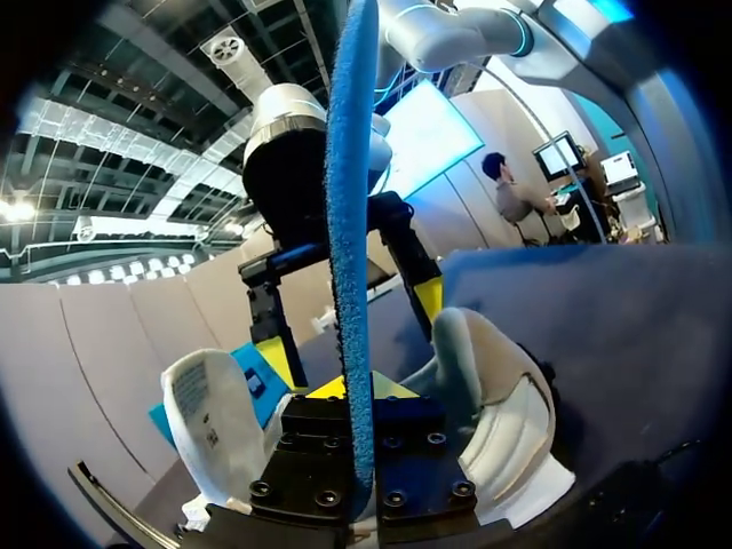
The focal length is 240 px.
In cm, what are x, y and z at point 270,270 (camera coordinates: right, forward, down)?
(-6.8, 16.8, -0.7)

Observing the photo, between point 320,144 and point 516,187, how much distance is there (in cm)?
186.4

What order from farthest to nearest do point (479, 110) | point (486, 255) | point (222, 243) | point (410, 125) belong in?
point (222, 243) > point (479, 110) > point (410, 125) > point (486, 255)

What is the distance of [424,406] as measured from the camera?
0.245 ft

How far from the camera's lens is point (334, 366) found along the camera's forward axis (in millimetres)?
502

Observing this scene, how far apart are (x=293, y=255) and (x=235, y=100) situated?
565.5 centimetres

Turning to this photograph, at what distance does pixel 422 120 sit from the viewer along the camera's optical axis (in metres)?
1.444

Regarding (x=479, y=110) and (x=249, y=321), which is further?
(x=249, y=321)

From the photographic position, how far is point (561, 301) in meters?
0.216

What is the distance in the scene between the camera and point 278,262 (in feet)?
0.571

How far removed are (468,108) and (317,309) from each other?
2.678m

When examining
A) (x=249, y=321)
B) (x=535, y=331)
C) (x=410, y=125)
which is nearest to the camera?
(x=535, y=331)

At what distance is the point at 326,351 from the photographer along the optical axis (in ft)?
2.128

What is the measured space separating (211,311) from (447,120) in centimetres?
273.0

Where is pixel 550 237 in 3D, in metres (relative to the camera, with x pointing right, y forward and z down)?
(1.476, 1.472, -0.340)

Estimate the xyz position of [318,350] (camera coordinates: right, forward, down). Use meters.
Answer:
(-0.138, 0.708, 0.214)

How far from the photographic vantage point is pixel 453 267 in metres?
0.716

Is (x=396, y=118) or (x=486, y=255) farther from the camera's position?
(x=396, y=118)

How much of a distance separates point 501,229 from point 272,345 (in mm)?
2210

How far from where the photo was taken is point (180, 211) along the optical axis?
4.901 metres

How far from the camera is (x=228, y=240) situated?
6512 millimetres

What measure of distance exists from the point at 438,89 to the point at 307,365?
6.022 feet
